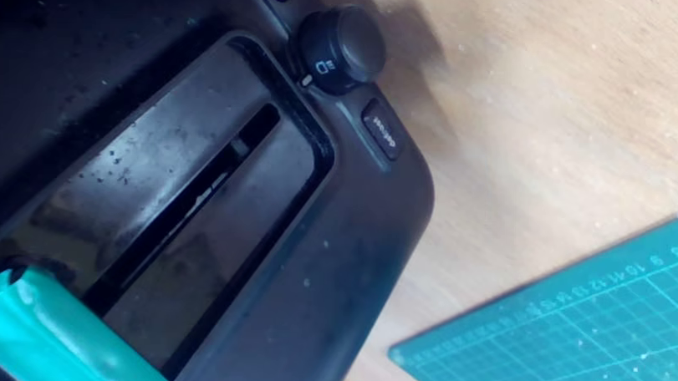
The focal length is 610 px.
Q1. If objects are stored in an array ordered by image column, with index 0 at the left, which gets index 0: the green lever or the black dial?
A1. The green lever

Q2. Would a right-to-left scan of this photo reach the black dial before the green lever?
A2. Yes

